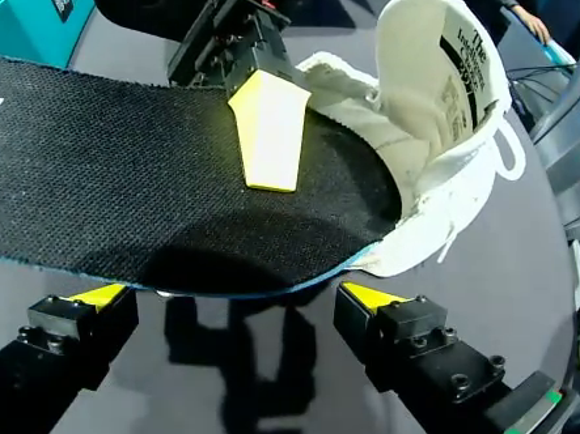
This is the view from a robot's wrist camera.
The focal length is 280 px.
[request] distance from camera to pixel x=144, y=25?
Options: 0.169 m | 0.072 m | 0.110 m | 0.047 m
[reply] 0.110 m
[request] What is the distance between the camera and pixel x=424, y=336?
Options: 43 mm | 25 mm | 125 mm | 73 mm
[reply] 73 mm
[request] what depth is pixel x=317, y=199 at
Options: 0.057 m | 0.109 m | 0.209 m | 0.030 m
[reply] 0.109 m
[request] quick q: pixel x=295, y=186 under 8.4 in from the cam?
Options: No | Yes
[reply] Yes
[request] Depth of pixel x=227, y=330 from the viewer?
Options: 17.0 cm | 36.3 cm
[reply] 17.0 cm
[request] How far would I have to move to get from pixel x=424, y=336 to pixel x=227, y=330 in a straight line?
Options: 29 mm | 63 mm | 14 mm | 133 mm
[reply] 133 mm
